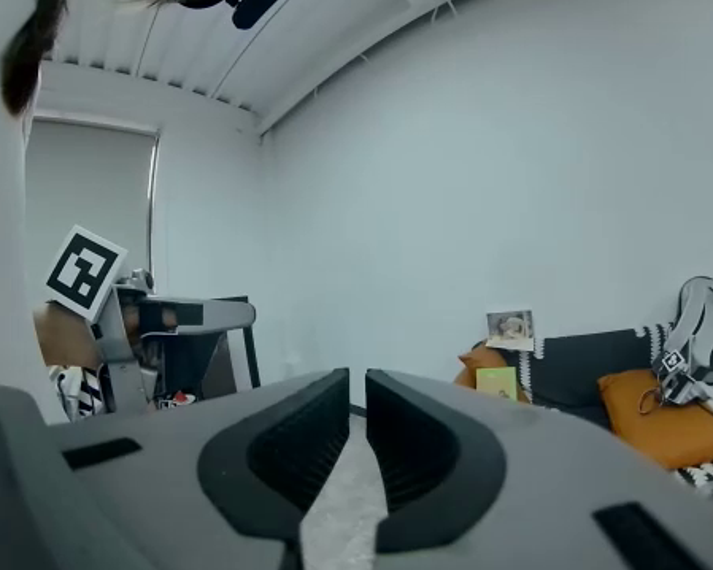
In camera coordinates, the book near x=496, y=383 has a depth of 90 cm.
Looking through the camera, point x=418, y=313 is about 137 cm away.
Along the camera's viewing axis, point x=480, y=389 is 92 cm out.
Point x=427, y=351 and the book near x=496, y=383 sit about 49 cm from each other.
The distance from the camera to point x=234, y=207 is 196 cm.
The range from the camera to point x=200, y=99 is 165 cm.
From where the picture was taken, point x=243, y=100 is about 183 cm away.
